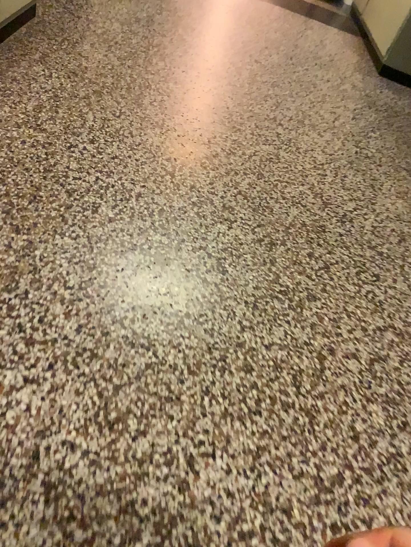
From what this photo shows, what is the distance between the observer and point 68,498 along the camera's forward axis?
3.56ft

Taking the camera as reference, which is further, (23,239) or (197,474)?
(23,239)

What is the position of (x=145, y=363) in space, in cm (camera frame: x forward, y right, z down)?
(141, -18, 30)

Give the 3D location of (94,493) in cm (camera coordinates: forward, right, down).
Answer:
(111, -27, 55)

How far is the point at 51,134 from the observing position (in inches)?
82.3

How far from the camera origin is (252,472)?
127 centimetres

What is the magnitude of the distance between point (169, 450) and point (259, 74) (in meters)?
2.97

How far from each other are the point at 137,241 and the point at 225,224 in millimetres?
434

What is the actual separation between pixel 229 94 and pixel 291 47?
155 cm

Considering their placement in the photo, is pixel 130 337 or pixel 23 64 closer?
pixel 130 337

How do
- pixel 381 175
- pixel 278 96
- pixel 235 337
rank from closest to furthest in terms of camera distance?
pixel 235 337 < pixel 381 175 < pixel 278 96

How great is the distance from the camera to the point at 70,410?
1.24 m

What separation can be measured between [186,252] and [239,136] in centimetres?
111

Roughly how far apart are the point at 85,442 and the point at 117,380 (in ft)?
0.67

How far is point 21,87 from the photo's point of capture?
2.28 meters

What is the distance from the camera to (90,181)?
6.36 ft

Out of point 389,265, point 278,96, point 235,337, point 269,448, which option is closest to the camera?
point 269,448

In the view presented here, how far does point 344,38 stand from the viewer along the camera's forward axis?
16.1ft

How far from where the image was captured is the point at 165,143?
234cm

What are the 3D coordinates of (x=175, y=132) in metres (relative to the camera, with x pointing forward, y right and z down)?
(2.45, -0.16, -0.73)

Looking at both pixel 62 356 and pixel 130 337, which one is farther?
pixel 130 337

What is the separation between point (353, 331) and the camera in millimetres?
1772

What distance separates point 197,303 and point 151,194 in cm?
62
